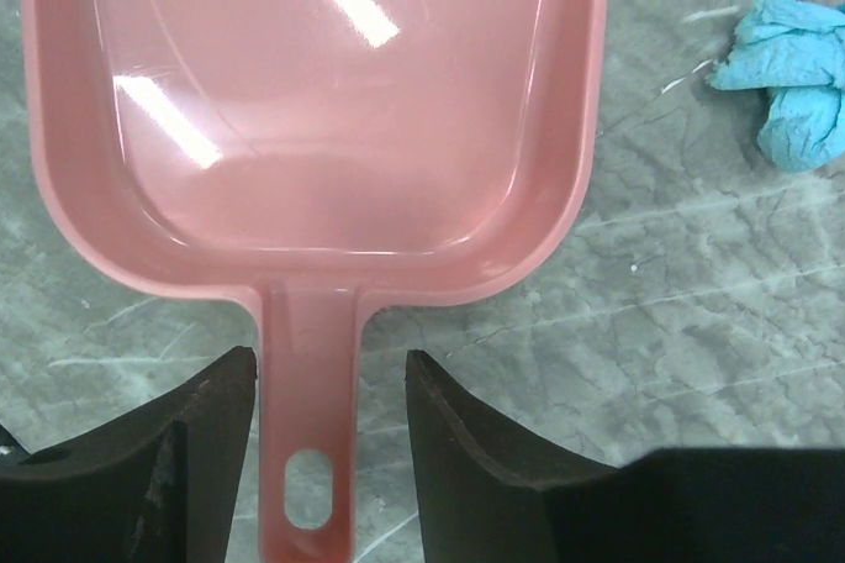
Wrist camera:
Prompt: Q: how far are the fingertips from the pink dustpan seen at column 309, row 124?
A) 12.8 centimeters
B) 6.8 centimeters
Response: B

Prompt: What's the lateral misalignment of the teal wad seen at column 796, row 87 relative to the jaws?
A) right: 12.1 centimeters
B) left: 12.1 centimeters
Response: A

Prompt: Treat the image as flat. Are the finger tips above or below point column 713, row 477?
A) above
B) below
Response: A

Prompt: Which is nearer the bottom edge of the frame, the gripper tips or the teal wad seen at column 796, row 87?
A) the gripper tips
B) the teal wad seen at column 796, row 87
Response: A

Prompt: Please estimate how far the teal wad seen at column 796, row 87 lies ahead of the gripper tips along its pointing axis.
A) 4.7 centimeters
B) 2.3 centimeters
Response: A

